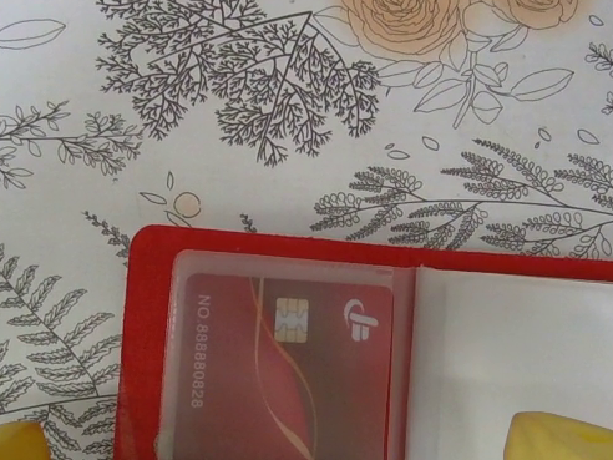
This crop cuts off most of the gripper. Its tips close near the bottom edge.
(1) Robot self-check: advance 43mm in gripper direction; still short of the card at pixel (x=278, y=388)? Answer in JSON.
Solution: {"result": false}
